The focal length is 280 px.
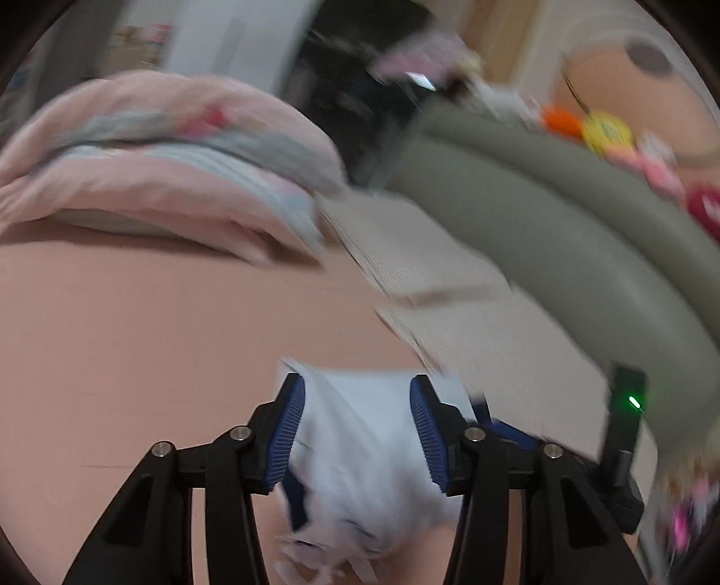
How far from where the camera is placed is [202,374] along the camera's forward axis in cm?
25.9

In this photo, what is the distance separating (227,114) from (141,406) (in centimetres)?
46.1

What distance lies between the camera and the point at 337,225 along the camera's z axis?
669 millimetres

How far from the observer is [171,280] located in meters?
0.351

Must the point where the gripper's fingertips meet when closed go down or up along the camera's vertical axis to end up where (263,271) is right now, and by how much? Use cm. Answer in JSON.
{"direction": "up", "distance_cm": 9.3}

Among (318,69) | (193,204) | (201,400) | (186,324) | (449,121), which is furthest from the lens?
(318,69)

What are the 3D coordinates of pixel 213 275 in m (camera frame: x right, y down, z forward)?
(-0.227, -0.047, 0.396)

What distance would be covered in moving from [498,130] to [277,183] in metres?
0.863

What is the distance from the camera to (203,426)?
215mm

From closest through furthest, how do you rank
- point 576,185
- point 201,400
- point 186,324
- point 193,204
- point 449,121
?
point 201,400 < point 186,324 < point 193,204 < point 576,185 < point 449,121

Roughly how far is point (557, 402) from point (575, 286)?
38.5 centimetres

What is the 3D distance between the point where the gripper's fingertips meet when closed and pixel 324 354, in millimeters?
224

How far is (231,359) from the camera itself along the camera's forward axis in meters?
0.290

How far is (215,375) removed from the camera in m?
0.265

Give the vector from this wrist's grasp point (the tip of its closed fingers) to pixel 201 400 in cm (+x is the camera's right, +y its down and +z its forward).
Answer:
(-15.5, 6.1, 10.5)

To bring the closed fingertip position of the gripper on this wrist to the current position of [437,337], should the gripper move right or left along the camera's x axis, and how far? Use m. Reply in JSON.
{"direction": "right", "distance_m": 0.136}

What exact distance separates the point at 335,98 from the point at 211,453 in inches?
69.87

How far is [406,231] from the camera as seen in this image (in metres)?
0.724

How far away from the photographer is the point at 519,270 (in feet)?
2.269

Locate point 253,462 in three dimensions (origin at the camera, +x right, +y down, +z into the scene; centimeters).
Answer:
(-2.8, 4.3, 6.3)

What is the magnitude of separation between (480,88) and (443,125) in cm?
25.6

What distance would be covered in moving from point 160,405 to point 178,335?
0.327 feet

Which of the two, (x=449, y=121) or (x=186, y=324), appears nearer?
(x=186, y=324)

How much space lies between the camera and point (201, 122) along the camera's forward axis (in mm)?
351

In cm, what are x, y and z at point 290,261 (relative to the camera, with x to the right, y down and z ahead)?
(-12.5, -8.2, 50.6)

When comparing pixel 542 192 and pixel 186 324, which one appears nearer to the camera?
pixel 186 324

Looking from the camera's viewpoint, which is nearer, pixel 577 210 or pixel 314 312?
pixel 314 312
